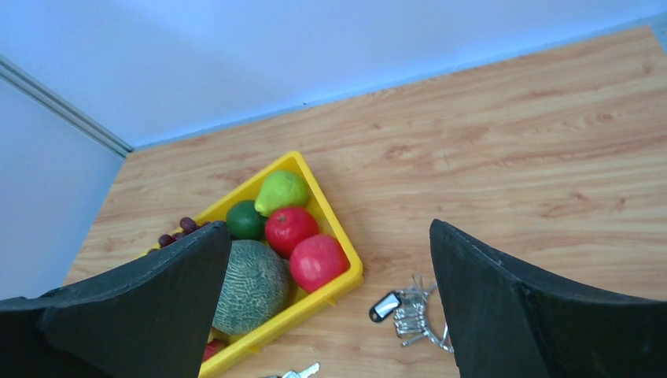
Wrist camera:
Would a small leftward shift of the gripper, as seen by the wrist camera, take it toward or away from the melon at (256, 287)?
Toward

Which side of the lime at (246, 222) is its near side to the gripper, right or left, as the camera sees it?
Right

